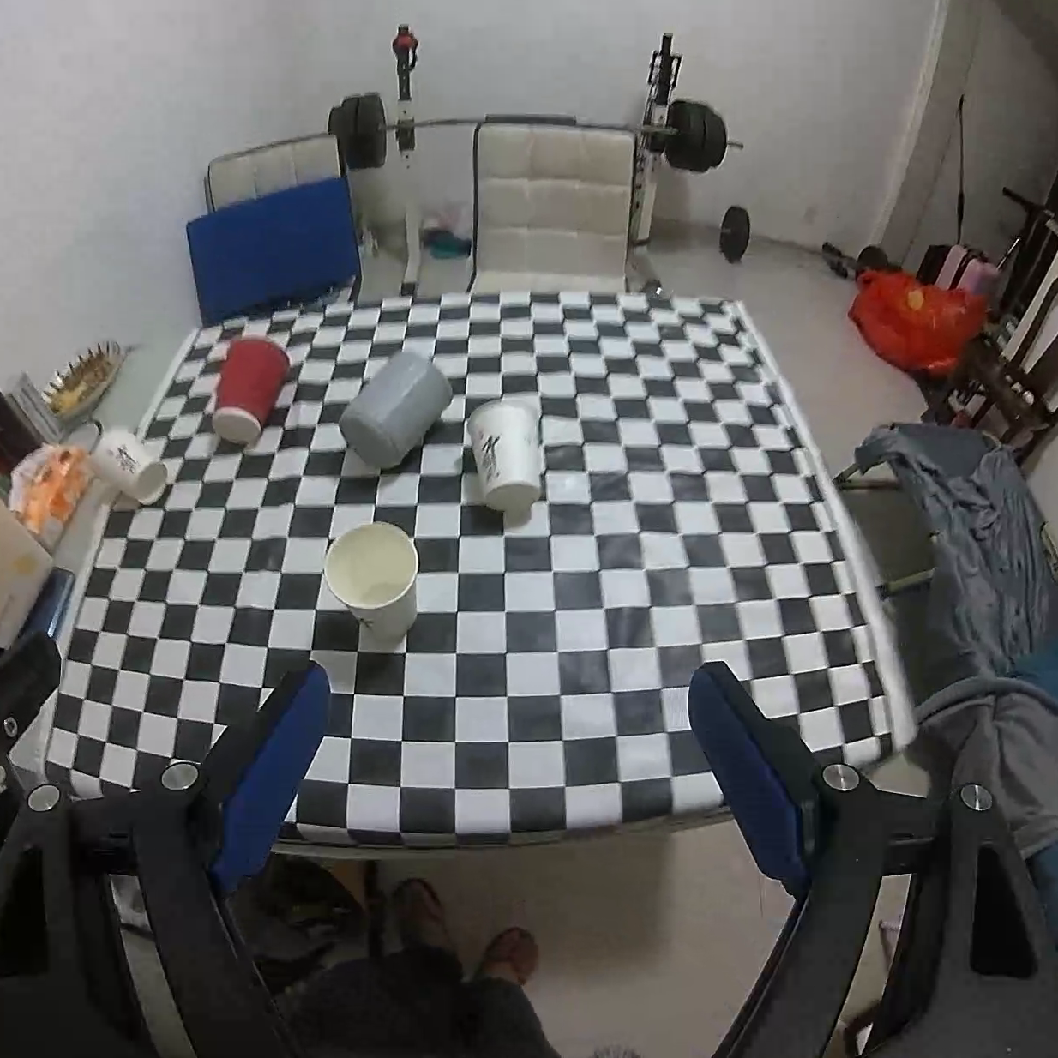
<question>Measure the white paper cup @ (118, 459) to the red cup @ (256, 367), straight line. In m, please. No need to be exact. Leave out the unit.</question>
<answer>0.20</answer>
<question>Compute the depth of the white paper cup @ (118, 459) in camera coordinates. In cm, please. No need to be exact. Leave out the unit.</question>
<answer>49</answer>
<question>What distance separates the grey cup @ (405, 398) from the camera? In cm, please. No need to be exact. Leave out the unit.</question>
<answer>51</answer>
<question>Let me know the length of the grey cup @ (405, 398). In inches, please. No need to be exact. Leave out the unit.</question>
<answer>5</answer>
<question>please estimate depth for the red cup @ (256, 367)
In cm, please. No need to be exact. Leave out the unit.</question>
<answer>56</answer>
